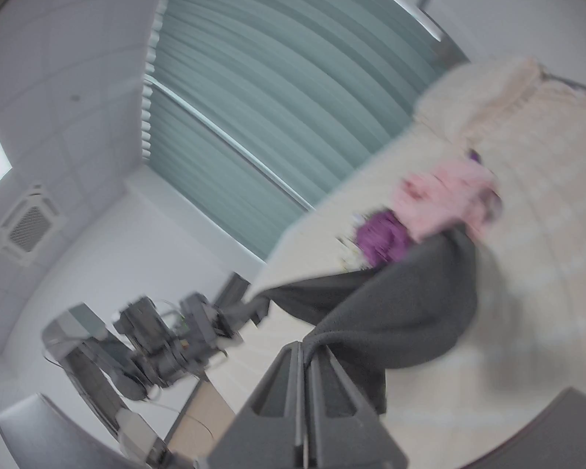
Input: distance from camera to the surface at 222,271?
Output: It's roughly 3.05 m from the lens.
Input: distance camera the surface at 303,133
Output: I'd say 1.54 m.
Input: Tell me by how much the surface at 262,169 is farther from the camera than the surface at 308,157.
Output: Around 0.28 m, I think.
